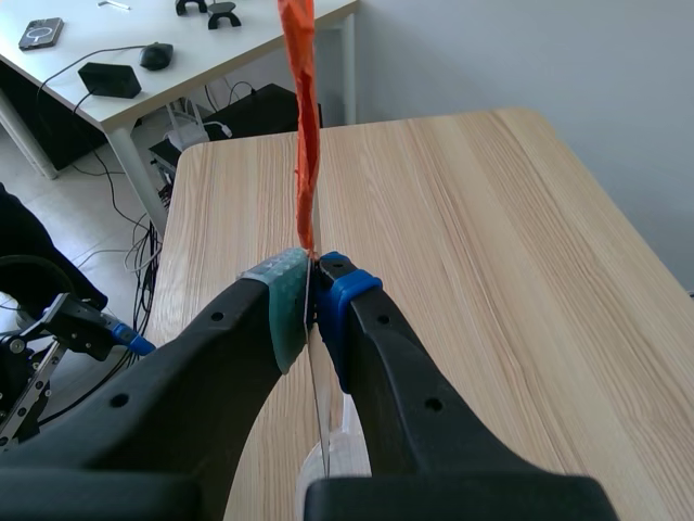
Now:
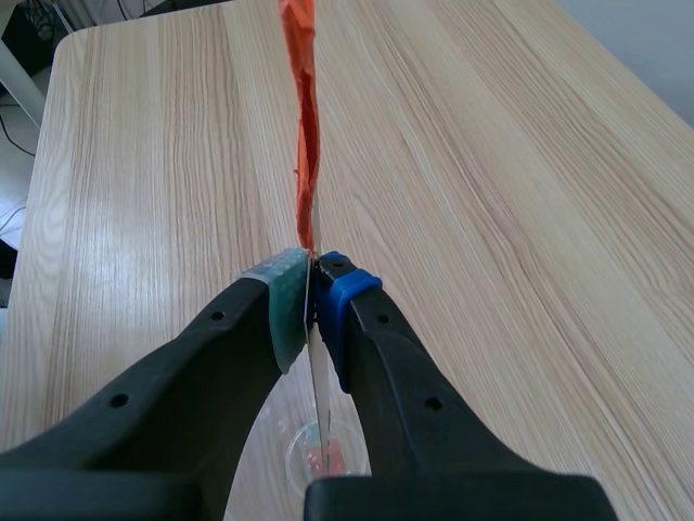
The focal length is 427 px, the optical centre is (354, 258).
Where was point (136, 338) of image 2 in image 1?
hidden
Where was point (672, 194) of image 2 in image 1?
[654, 337]
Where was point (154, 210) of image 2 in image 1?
hidden
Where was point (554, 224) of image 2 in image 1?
[556, 352]
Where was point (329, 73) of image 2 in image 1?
[388, 202]
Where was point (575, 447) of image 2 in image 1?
out of view
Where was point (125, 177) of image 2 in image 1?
[228, 274]
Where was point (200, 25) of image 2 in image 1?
[289, 149]
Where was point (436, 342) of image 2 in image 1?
hidden
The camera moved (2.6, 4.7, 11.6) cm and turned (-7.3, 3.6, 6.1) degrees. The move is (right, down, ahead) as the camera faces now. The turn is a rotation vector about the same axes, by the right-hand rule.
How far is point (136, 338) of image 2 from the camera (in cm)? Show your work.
Same point in image 1: hidden, so can't triangulate
Depth by eye ≈ 30.6 cm
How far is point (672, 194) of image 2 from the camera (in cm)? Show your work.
Same point in image 1: (654, 337)
Lens distortion: too large to triangulate
Depth by eye ≈ 35.4 cm
